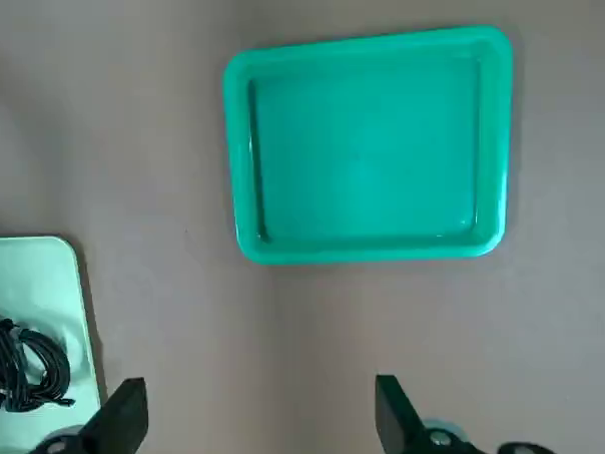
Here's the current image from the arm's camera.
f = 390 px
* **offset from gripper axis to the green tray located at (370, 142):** right 11 centimeters, up 14 centimeters
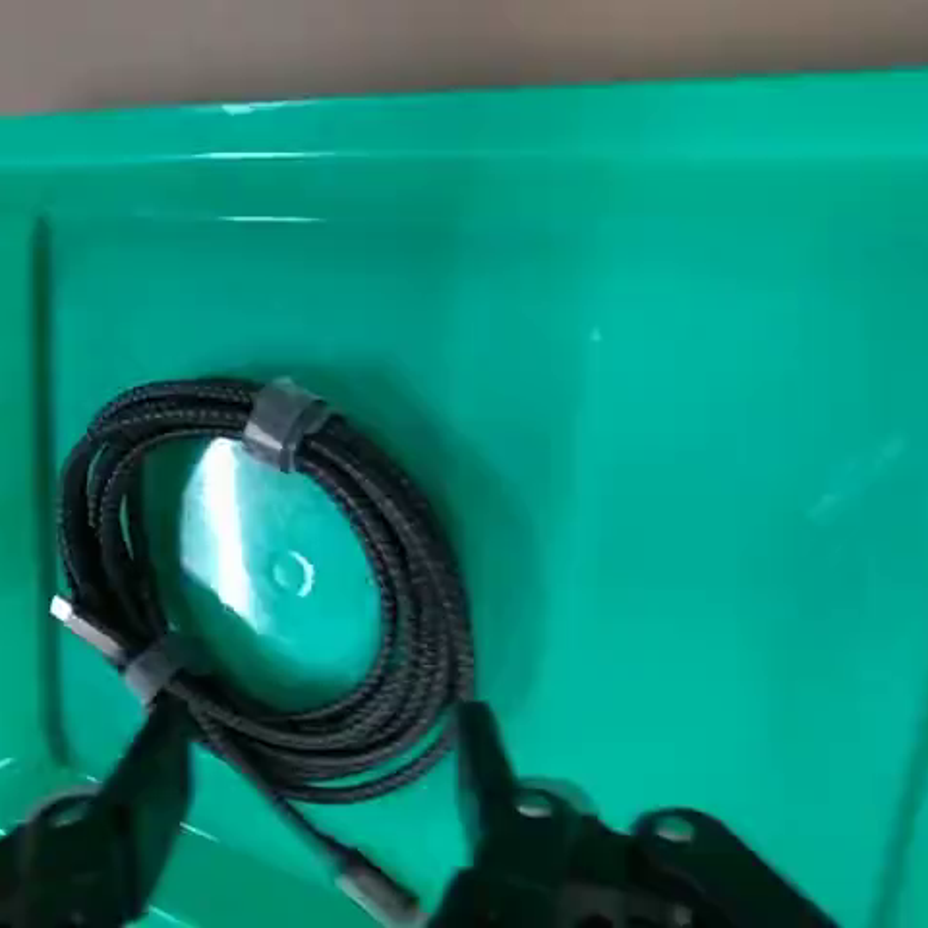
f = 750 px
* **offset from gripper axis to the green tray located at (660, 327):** right 8 centimeters, up 8 centimeters
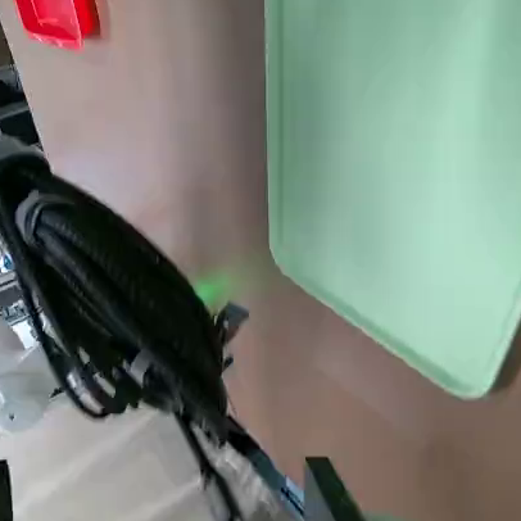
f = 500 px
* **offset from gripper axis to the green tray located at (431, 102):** right 17 centimeters, up 16 centimeters
